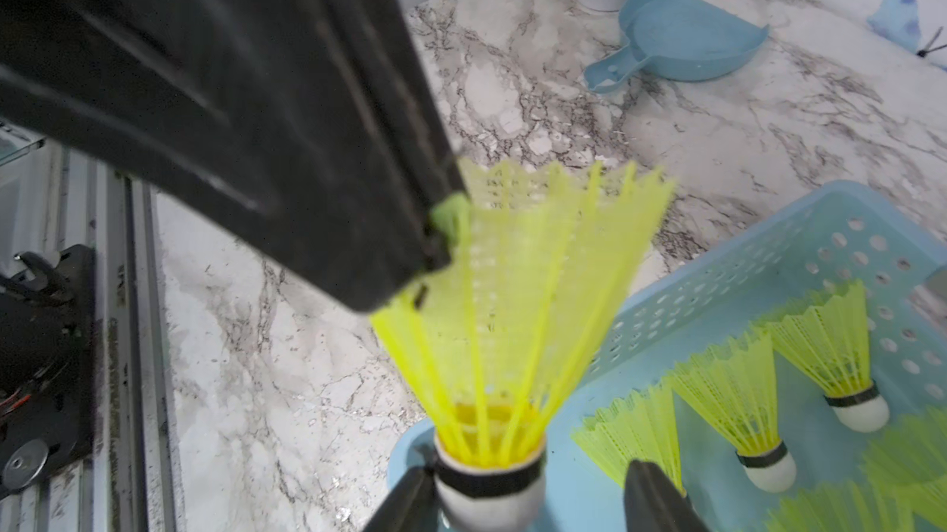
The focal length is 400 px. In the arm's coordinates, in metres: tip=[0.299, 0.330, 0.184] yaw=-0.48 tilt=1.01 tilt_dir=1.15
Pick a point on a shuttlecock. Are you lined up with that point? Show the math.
Shuttlecock: pixel (942, 460)
Going straight down, the gripper lands at: (524, 491)
Gap right in the image ≈ 0.212 m
Gap up in the image ≈ 0.022 m
Image right, in the arm's axes = (cos(yaw), sin(yaw)) = (cos(-0.48), sin(-0.48)) = (0.887, -0.462)
Image up, in the arm's axes = (-sin(yaw), cos(yaw)) = (0.462, 0.887)
Move = gap right × image right + gap up × image up = 0.212 × (0.887, -0.462) + 0.022 × (0.462, 0.887) = (0.198, -0.078) m
Target = tip + move = (0.299, 0.330) + (0.198, -0.078) = (0.497, 0.252) m
Distance to move = √(0.198² + (-0.078)²) = 0.213 m
Lined up (within 0.02 m)? 0.213 ≥ 0.02, so no
